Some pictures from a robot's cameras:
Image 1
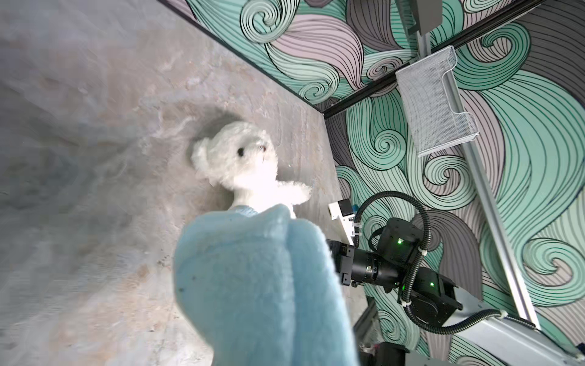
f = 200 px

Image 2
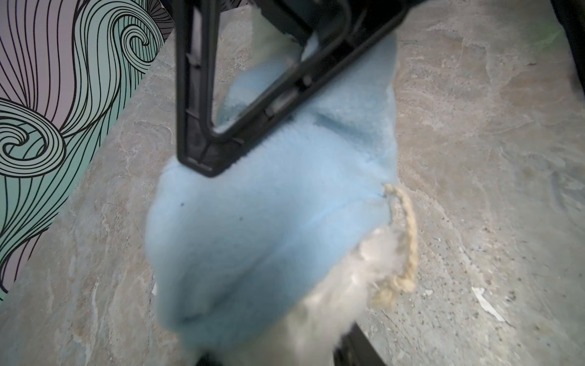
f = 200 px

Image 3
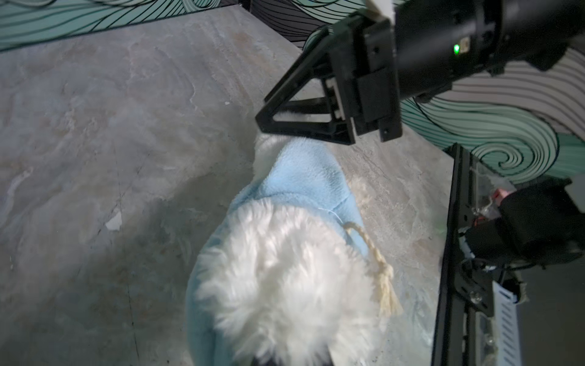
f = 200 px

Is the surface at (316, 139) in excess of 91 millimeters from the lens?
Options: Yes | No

Yes

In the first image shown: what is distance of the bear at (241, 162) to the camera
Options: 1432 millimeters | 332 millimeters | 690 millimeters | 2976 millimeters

332 millimeters

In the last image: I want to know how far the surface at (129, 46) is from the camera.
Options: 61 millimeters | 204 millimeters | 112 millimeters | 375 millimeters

375 millimeters

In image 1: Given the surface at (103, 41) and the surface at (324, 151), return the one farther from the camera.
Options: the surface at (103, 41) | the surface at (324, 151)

the surface at (324, 151)

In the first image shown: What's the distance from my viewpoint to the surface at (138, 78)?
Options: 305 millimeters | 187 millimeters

305 millimeters

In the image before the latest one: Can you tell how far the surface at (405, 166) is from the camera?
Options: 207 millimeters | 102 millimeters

207 millimeters

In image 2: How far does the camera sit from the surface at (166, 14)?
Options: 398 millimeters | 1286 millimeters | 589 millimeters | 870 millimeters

589 millimeters

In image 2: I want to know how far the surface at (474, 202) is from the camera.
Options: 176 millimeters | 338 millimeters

176 millimeters

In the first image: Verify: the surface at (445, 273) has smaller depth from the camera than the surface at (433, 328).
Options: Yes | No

No

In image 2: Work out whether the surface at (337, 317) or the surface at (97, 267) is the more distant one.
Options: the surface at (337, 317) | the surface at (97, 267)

the surface at (97, 267)

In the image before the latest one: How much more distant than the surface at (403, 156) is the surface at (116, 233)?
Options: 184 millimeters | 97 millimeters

97 millimeters

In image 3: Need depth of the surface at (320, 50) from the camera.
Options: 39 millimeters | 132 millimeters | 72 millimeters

132 millimeters

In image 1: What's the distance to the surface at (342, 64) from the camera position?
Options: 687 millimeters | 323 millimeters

687 millimeters

